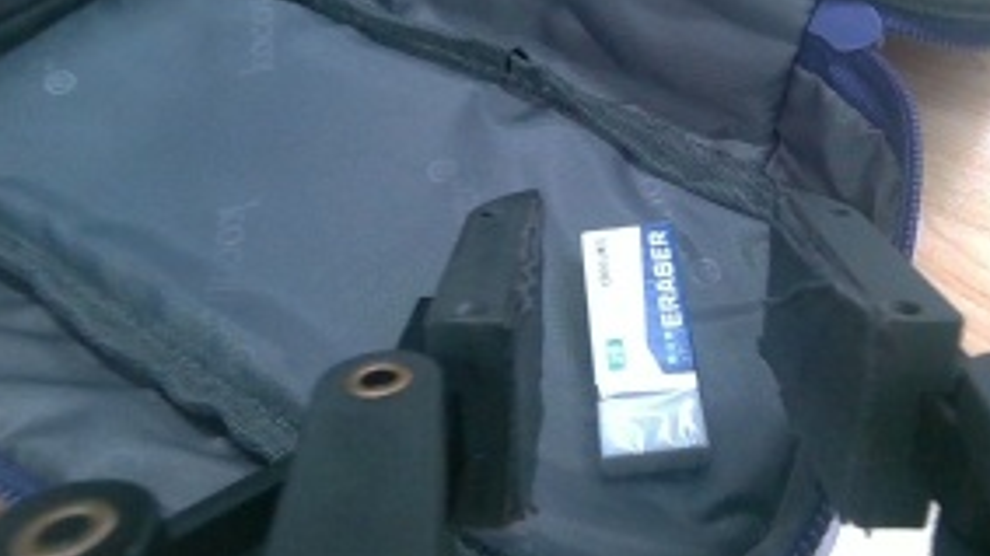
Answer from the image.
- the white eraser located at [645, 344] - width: 1.7cm.
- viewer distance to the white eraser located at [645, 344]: 13.1cm.
